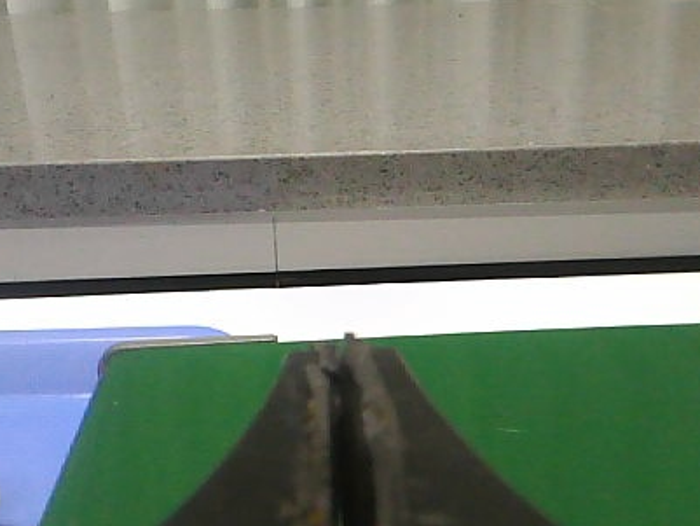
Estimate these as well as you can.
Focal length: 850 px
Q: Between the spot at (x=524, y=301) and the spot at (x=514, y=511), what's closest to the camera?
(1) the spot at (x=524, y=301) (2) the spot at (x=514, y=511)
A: 2
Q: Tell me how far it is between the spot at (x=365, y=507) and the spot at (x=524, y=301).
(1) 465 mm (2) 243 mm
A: 1
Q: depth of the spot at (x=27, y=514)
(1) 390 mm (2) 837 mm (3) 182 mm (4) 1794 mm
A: 1
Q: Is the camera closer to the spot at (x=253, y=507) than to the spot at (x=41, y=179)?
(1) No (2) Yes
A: 2
